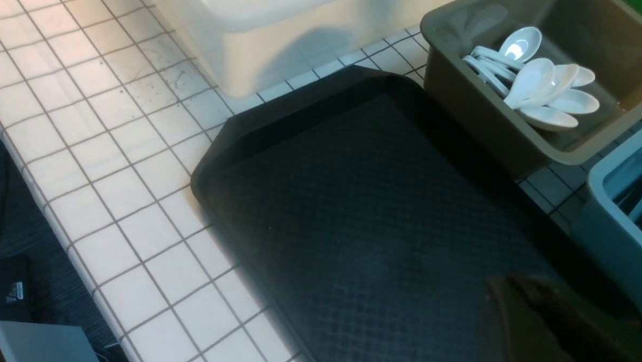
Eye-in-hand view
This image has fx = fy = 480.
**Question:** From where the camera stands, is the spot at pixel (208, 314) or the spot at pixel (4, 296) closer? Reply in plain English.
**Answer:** The spot at pixel (208, 314) is closest.

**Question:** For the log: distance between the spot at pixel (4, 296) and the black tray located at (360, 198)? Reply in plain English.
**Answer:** 40.2 in

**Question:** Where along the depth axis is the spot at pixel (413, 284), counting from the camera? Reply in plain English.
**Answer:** It's about 17.8 in away.

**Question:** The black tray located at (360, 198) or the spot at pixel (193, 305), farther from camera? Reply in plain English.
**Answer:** The black tray located at (360, 198) is further.

